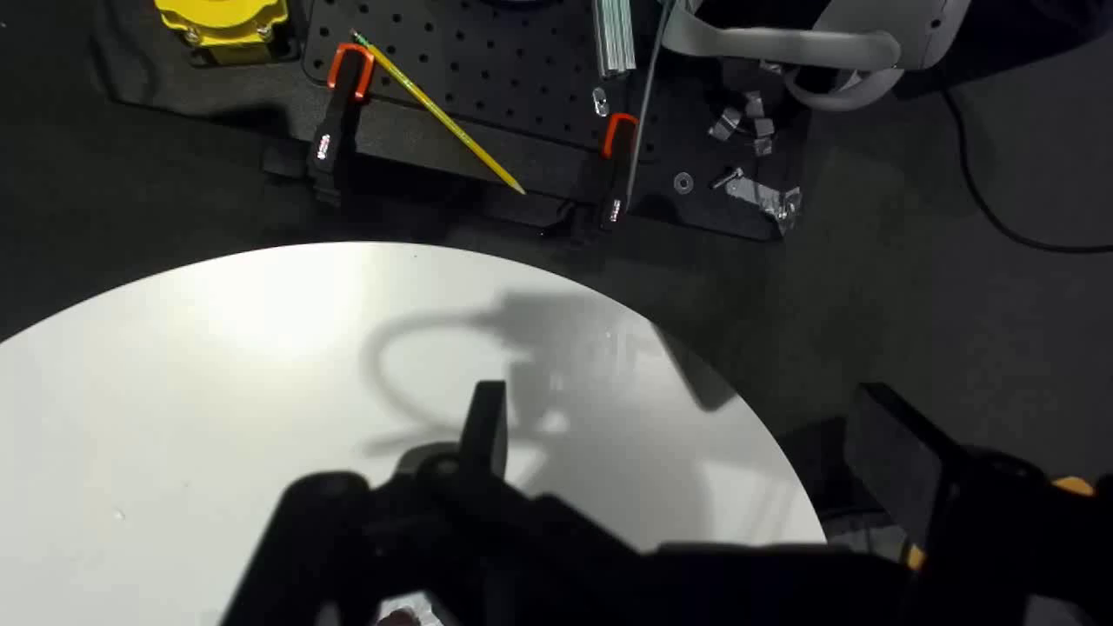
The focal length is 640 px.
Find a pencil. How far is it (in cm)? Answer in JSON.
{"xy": [380, 57], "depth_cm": 52.2}
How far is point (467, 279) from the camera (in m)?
0.574
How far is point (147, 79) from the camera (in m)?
0.489
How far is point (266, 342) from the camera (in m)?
0.535
